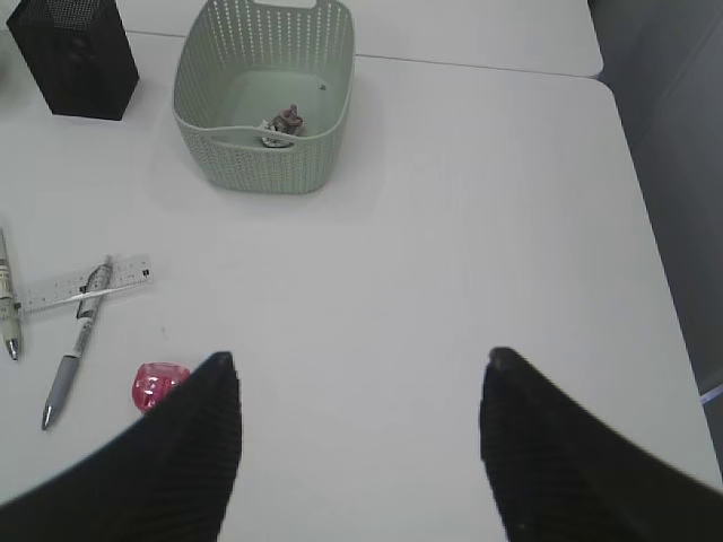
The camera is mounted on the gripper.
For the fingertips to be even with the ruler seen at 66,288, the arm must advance 31.8 cm.
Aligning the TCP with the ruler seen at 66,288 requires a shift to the left.
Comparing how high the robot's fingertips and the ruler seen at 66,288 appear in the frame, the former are lower.
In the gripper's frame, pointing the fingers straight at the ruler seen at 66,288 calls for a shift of 23.8 cm left and 15.0 cm down.
